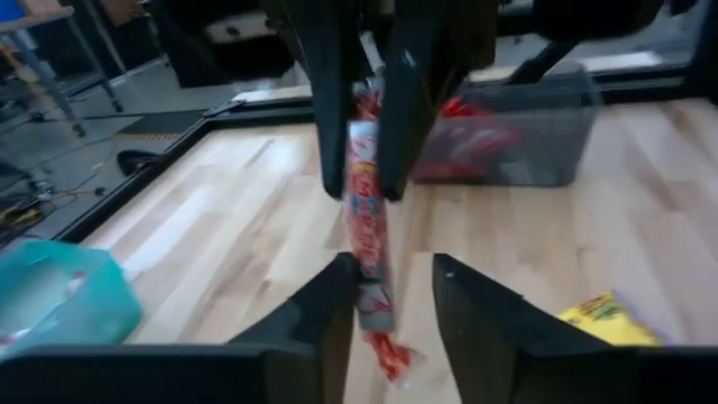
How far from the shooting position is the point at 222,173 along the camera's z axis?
51.3cm

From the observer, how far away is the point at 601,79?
19.32 inches

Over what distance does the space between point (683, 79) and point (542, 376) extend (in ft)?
1.862

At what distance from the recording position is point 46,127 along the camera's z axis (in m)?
3.744

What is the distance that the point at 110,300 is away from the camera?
0.289 meters

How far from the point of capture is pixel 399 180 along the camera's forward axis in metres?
0.108

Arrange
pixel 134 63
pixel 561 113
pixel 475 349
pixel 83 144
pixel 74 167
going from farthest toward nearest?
1. pixel 134 63
2. pixel 83 144
3. pixel 74 167
4. pixel 561 113
5. pixel 475 349

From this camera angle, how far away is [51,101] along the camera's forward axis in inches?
148.07

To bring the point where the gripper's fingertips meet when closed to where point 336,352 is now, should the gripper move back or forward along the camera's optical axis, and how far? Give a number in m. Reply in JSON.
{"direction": "back", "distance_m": 0.042}

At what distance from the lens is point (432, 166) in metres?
0.388

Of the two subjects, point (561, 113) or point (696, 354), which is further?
point (561, 113)

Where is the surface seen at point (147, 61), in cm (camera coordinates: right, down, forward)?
(-308.2, -206.8, 516.2)

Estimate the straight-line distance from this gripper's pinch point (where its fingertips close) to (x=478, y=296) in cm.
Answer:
3.7

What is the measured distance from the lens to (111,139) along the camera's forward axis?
3.323 m

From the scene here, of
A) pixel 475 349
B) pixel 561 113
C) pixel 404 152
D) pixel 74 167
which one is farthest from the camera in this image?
pixel 74 167

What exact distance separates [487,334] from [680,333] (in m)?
0.243

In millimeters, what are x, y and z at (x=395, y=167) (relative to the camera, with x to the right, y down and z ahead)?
(10, -11, 107)

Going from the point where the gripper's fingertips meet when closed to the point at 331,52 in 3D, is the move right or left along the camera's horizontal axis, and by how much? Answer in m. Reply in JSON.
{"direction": "left", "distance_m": 0.020}

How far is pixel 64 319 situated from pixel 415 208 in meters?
0.302

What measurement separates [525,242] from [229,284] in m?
0.267

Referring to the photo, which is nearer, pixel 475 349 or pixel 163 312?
pixel 475 349

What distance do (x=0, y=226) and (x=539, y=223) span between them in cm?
315.9

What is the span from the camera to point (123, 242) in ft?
1.378

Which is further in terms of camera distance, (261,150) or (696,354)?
(261,150)

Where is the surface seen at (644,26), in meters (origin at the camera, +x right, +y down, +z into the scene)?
(0.103, -0.065, 0.131)

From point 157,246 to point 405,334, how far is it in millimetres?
300

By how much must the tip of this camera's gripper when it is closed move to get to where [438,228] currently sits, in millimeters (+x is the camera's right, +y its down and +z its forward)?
(61, 3, 234)
